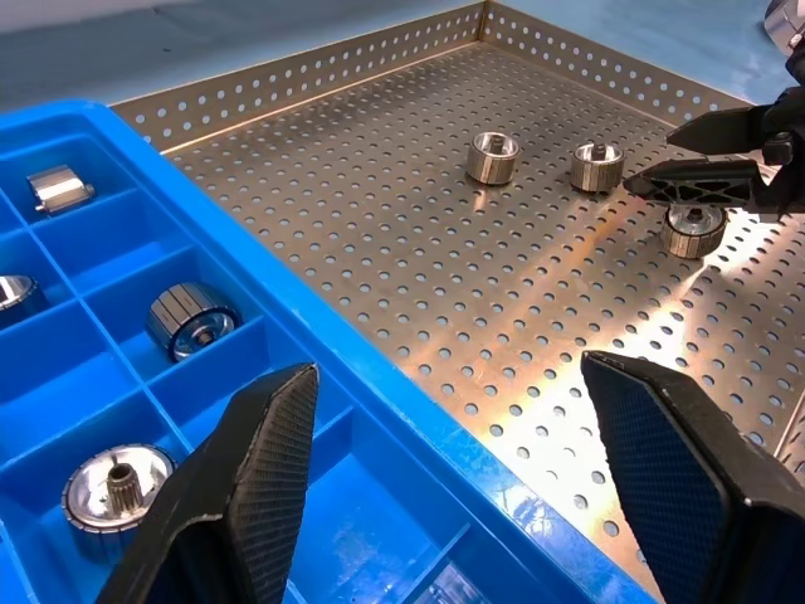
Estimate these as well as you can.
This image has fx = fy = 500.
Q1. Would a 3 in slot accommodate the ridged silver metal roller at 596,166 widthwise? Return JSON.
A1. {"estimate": true}

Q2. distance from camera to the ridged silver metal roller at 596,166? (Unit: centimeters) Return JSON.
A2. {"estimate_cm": 35.6}

